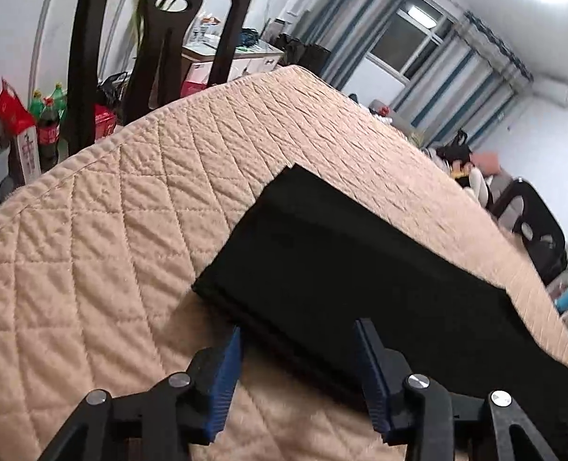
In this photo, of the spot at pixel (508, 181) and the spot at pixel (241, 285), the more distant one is the spot at pixel (508, 181).
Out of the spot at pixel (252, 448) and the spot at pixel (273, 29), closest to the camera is the spot at pixel (252, 448).
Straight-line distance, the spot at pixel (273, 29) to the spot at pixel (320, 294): 354 centimetres.
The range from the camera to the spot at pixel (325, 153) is 32 centimetres.
